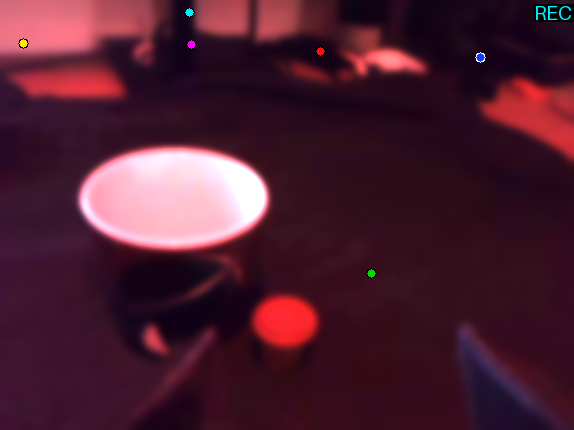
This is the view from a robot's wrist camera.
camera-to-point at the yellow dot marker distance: 60.5 cm.
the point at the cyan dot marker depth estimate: 62.3 cm.
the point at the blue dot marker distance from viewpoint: 69.5 cm.
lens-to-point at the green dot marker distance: 32.2 cm.
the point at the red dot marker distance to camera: 68.8 cm.
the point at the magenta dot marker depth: 63.8 cm.
